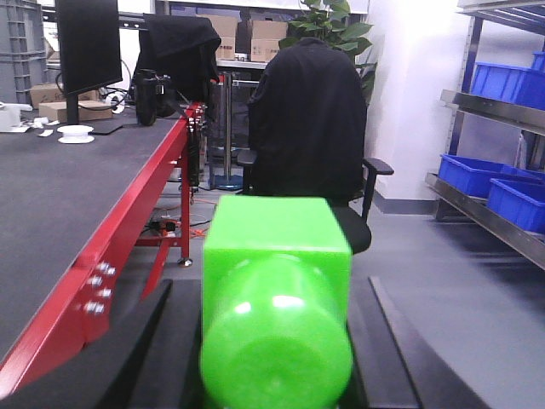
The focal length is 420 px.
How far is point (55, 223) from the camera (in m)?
0.83
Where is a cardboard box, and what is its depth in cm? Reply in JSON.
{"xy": [52, 110], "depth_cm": 162.6}
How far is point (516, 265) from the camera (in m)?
2.41
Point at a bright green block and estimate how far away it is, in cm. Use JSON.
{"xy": [277, 353], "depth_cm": 7.9}
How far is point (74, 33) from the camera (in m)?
1.37
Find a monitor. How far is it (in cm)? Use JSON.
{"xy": [88, 23], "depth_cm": 144.9}
